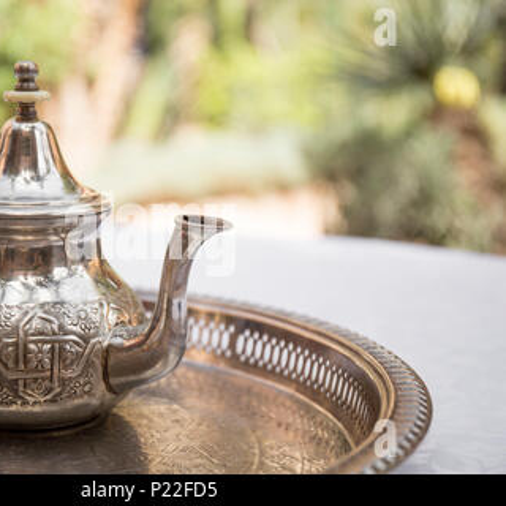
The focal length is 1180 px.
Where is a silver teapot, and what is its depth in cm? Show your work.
Pixel: (33, 290)
Opposite edges: (15, 65), (90, 419)
Apparent size = sqrt((90 - 15)^2 + (419 - 65)^2) = 362 px
Actual size: about 18.6 cm
Depth = focal length * actual size / apparent size = 1180 * 18.6 / 362 = 60.6 cm
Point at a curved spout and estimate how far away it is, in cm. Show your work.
Pixel: (166, 312)
Opposite edges: (125, 391), (206, 217)
Apparent size = sqrt((206 - 125)^2 + (391 - 217)^2) = 192 px
Actual size: about 9.8 cm
Depth = focal length * actual size / apparent size = 1180 * 9.8 / 192 = 60.2 cm
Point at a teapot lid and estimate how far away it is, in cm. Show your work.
Pixel: (27, 168)
Opposite edges: (21, 62), (29, 217)
Apparent size = sqrt((29 - 21)^2 + (217 - 62)^2) = 155 px
Actual size: about 8.0 cm
Depth = focal length * actual size / apparent size = 1180 * 8.0 / 155 = 60.9 cm
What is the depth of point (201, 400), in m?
0.690
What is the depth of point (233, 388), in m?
0.714
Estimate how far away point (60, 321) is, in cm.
59.9
